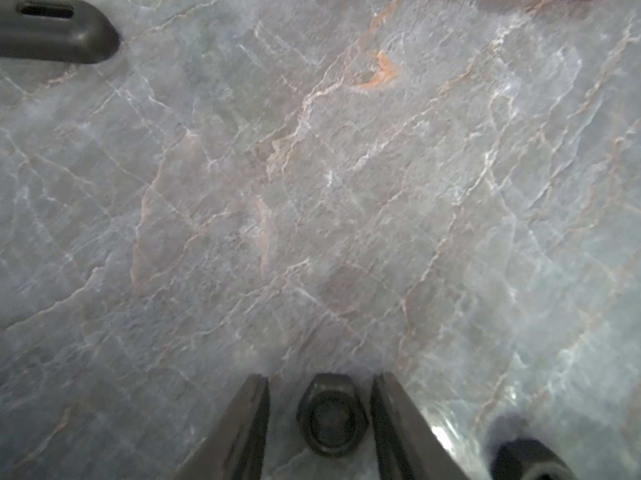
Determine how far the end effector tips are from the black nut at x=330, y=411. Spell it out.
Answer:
One centimetre.
